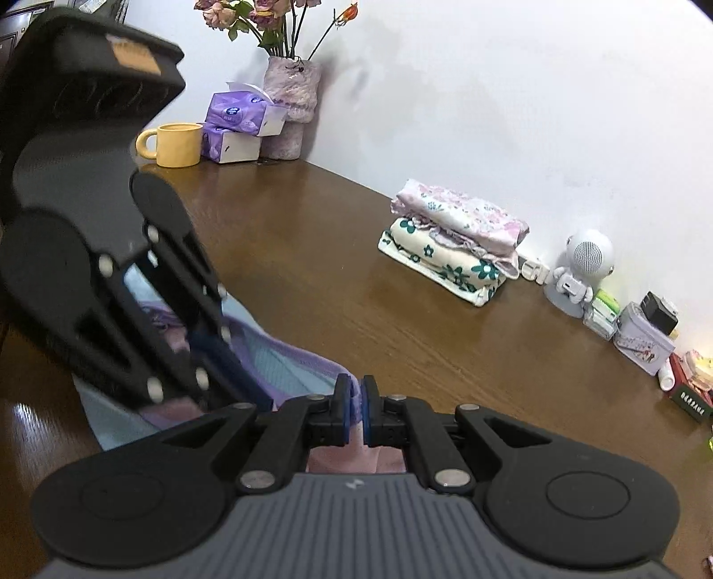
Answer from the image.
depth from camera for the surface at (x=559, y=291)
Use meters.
approximately 0.460 m
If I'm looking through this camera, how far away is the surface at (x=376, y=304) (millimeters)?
approximately 333 mm
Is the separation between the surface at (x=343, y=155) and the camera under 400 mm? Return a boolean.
false
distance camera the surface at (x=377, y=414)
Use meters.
approximately 0.100 m
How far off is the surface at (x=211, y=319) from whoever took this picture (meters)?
approximately 0.152 m
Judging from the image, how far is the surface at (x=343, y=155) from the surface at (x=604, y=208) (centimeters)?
approximately 54.3 cm
